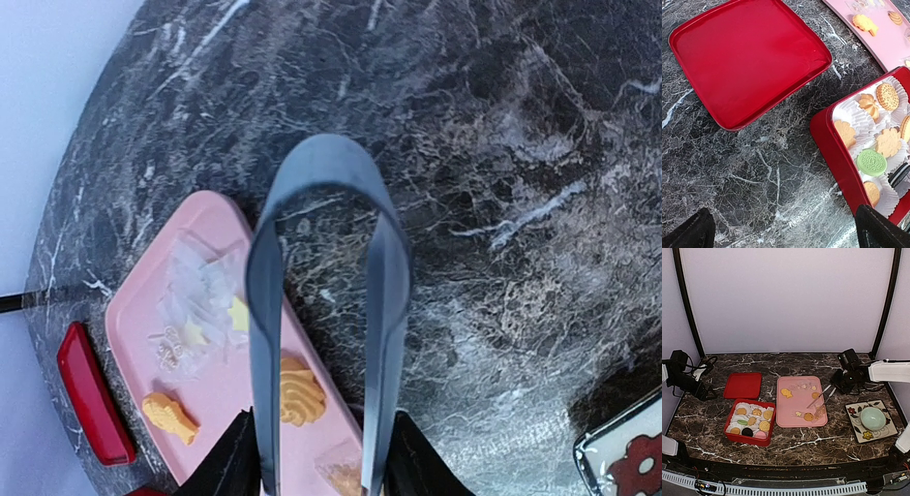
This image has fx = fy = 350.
<question>please estimate depth for the shell cookie seen at (300,393)
A rough figure will do.</question>
<answer>about 17 cm</answer>
<question>camera to the spot at pixel (487,105) distance pls
A rough figure will do.</question>
<answer>about 13 cm</answer>
<question>Quick check: how far is the spot at pixel (466,442) from the shell cookie seen at (300,393)? A rough figure will do.</question>
<answer>about 9 cm</answer>
<question>Check whether the spot at pixel (56,260) lies at a greater depth than the spot at pixel (555,439). (yes/no)</question>
<answer>yes</answer>
<question>For the spot at pixel (609,169) and the spot at pixel (466,442), which is farther from the camera?</question>
<answer>the spot at pixel (466,442)</answer>
<question>What's the camera's distance to the spot at pixel (411,458)? A rough figure will do.</question>
<answer>about 7 cm</answer>
<question>Checking: how far is the spot at pixel (487,105) from the spot at pixel (56,260)? A rough figure will do.</question>
<answer>about 52 cm</answer>
<question>Can you estimate how far the spot at pixel (555,439) is from the spot at pixel (411,458)? A rough figure will do.</question>
<answer>about 11 cm</answer>
